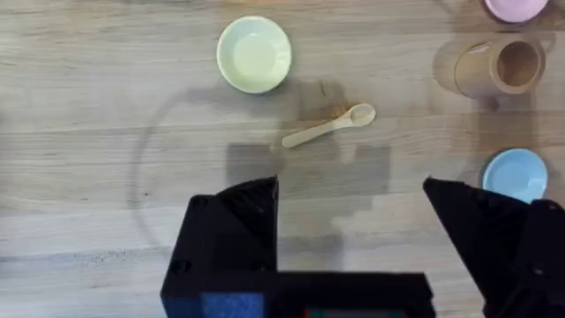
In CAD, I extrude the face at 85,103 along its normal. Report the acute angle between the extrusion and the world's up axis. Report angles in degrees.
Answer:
0
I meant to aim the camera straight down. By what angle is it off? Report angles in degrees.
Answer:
7
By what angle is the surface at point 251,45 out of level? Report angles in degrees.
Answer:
2
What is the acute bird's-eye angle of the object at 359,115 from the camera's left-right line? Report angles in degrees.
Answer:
16
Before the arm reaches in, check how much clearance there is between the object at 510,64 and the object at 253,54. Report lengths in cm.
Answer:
18.9
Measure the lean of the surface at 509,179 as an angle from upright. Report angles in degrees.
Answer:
88
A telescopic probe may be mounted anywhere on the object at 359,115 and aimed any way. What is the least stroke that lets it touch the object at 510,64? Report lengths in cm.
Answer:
9.8
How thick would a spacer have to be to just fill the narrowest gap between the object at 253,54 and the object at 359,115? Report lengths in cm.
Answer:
5.4
